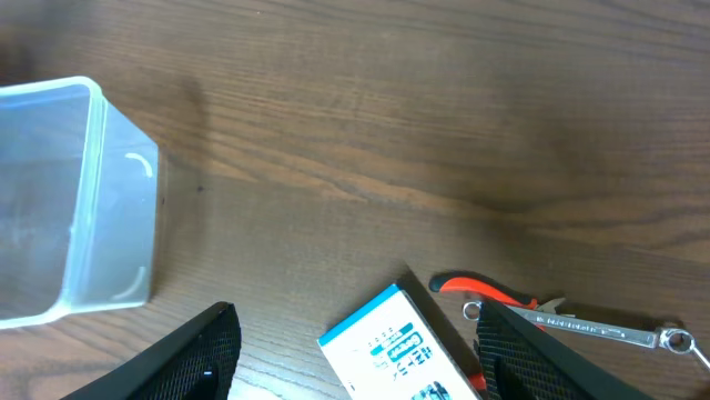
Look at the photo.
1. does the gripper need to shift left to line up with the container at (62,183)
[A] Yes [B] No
A
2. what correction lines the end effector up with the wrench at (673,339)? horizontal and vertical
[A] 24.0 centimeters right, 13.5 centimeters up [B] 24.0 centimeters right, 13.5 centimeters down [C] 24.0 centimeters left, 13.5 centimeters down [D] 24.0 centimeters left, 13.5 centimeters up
B
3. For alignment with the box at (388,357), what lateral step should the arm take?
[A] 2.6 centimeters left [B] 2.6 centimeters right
B
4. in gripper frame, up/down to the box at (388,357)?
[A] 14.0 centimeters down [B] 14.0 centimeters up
A
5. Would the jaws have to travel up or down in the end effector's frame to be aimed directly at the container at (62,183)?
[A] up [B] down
B
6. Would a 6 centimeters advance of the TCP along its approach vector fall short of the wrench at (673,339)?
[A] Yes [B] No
A
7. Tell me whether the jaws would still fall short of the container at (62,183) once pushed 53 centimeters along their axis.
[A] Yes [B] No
B
